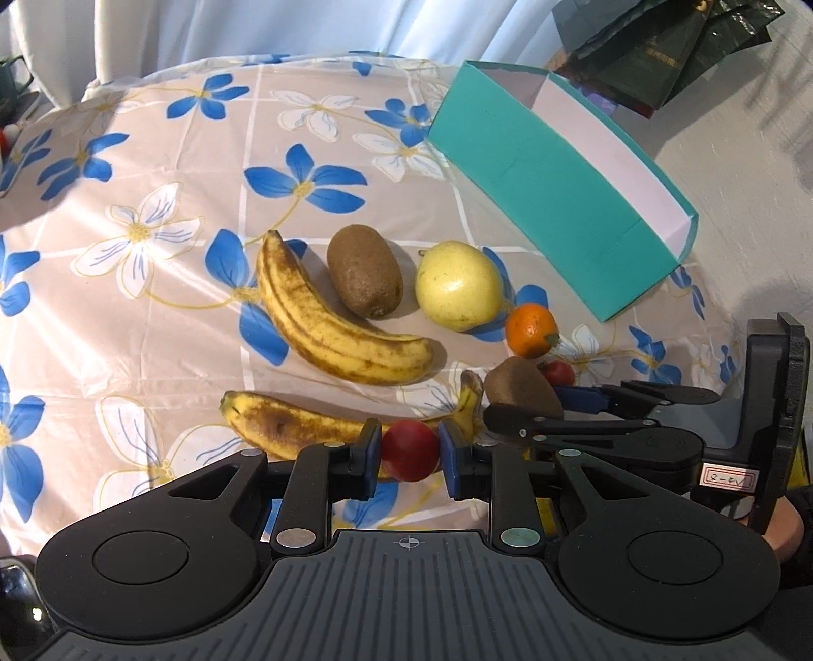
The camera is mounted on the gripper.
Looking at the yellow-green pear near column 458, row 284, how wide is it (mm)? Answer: 60
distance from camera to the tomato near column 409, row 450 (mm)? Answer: 131
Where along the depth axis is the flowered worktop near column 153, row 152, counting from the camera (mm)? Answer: 267
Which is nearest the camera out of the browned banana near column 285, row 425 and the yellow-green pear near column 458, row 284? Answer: browned banana
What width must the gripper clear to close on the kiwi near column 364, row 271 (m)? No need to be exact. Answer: 0.05
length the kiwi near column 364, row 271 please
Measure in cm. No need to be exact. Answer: 7
